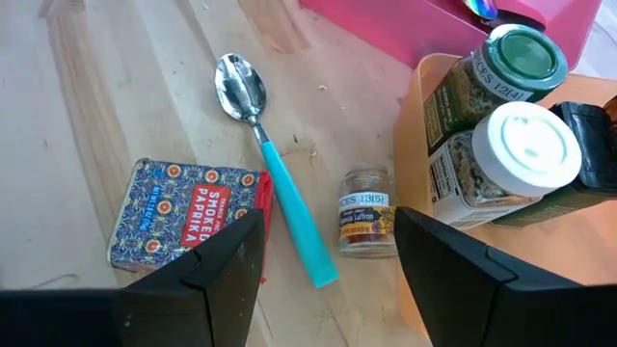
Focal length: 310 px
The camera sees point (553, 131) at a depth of 14.6 centimeters.
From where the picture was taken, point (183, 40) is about 28.4 centimeters away.
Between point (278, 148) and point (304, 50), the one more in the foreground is point (278, 148).
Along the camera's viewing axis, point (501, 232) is 23.9 centimeters out.
